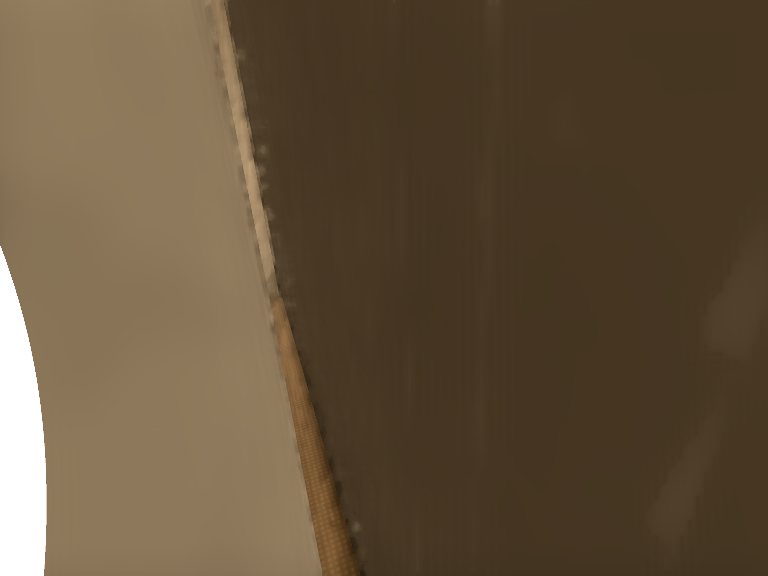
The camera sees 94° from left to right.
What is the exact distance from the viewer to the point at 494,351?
197 mm

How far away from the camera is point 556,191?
137 mm

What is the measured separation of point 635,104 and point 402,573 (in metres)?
0.663

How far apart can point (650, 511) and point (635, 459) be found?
0.059 ft

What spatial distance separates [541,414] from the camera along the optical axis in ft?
0.558

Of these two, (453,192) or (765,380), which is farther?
(453,192)

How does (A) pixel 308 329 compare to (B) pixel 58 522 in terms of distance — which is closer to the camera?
(B) pixel 58 522

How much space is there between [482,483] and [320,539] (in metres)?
1.392

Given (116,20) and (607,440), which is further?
(607,440)

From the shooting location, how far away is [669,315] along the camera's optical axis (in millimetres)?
106

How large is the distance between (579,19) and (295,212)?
0.946m

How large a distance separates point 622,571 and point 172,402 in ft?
0.622

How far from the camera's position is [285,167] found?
40.32 inches

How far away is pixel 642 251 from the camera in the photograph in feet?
0.362

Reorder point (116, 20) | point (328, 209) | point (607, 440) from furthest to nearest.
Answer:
point (328, 209) > point (607, 440) > point (116, 20)

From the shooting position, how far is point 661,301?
4.25 inches

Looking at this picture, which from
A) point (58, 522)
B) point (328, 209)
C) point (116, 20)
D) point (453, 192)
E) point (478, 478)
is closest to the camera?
point (58, 522)

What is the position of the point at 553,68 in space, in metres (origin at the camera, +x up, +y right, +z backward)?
(0.079, 0.061, -0.128)

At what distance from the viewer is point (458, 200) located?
0.203 m

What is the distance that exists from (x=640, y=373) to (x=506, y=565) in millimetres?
188

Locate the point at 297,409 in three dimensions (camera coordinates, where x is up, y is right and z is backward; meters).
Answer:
(-0.687, -0.489, -2.011)

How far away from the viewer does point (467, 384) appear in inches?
9.22

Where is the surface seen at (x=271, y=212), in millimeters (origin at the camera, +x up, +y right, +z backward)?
(493, -734, -2320)
